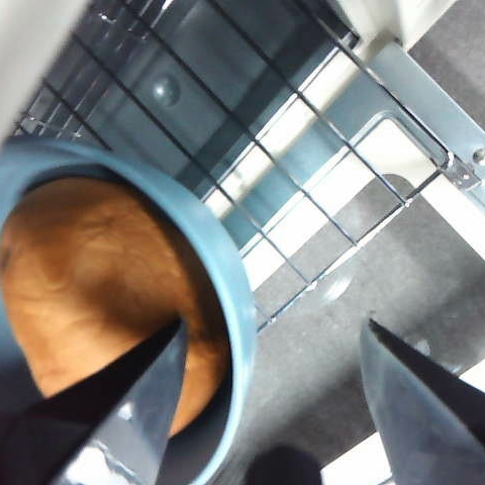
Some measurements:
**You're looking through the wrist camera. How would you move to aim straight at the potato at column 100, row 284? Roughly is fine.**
left: 5 cm, up: 1 cm

